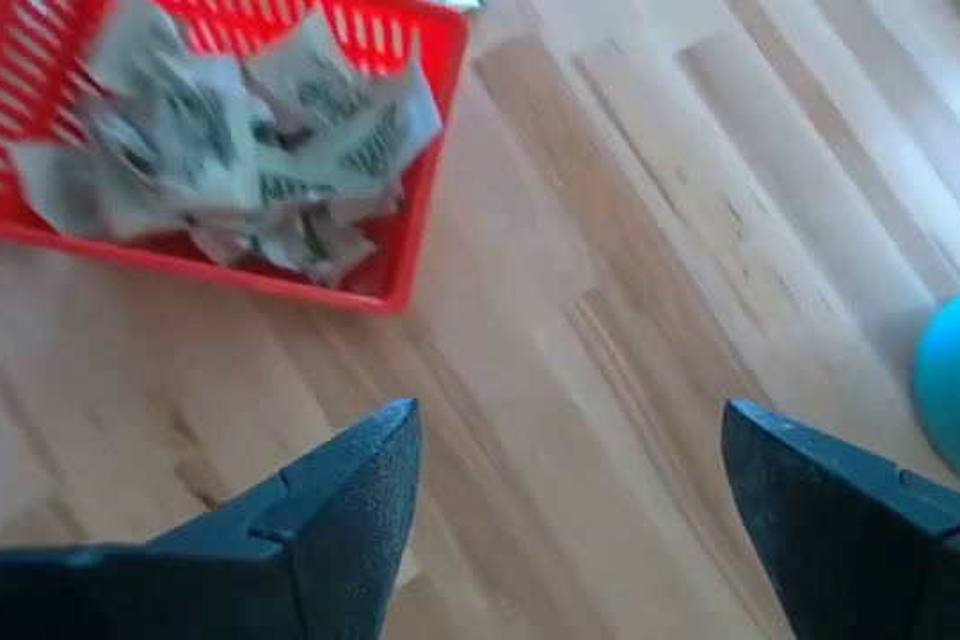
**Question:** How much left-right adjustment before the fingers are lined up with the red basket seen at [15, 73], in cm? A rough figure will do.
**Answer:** left 19 centimetres

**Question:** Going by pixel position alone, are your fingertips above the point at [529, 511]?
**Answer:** yes

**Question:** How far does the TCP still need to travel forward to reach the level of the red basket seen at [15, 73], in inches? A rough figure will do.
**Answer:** 5 inches

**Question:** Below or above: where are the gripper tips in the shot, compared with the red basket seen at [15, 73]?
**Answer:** below

